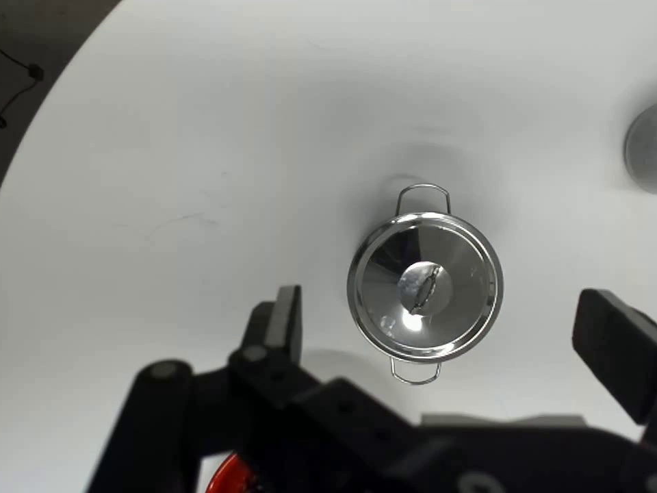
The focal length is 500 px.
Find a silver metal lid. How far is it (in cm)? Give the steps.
Pixel: (425, 276)
Opposite edges: (379, 348), (471, 225)
Size in pixels = √((471 − 379)² + (348 − 225)²) = 154 px
Physical size ≈ 10.0 cm
Depth = focal length × physical size / size in pixels = 500 × 10.0 / 154 = 32.5 cm
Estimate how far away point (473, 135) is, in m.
0.382
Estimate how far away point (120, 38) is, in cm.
37.0
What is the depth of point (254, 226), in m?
0.391
